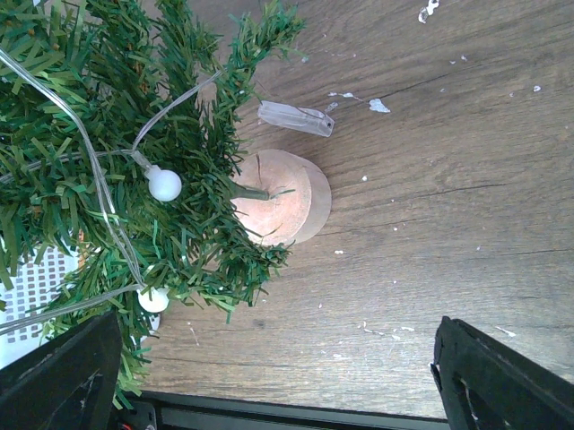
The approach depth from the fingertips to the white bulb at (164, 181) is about 3 inches.
